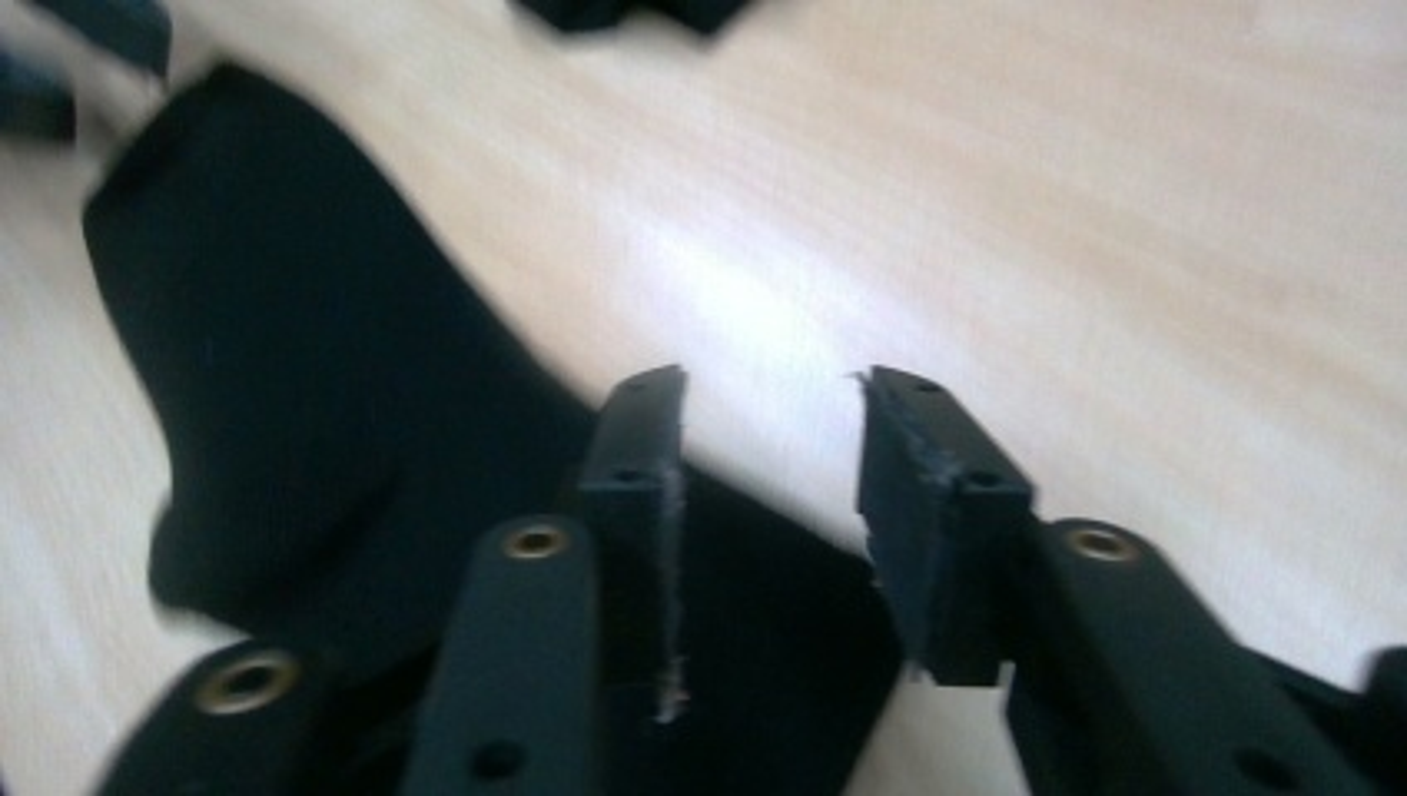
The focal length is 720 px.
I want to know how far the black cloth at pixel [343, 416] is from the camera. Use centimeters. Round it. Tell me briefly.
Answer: Depth: 17 cm.
